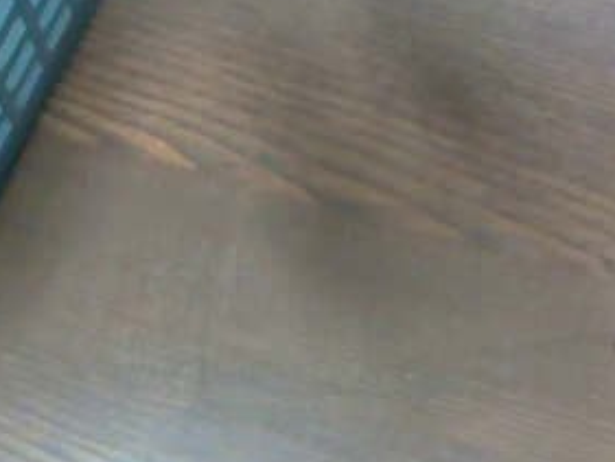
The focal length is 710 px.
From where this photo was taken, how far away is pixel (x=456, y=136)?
17.0 in
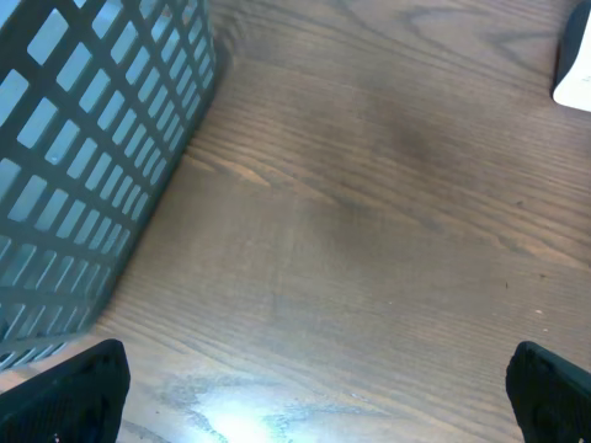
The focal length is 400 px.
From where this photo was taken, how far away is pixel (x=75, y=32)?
8.3 in
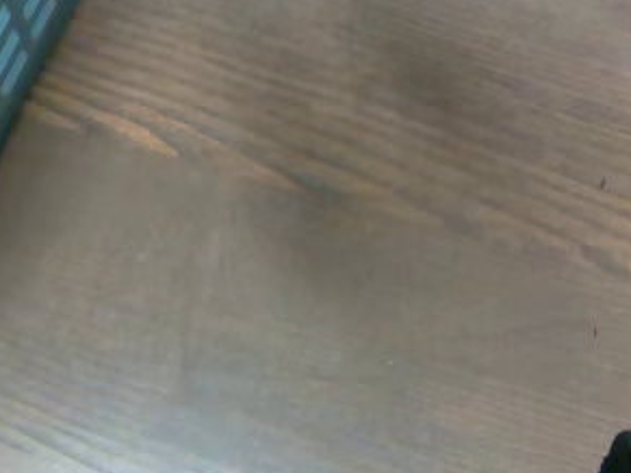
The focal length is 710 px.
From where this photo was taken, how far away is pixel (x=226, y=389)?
15.2 in
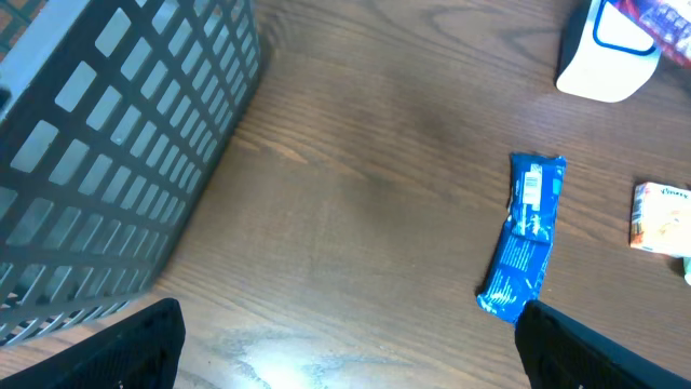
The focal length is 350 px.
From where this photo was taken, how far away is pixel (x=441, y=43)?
18.5 in
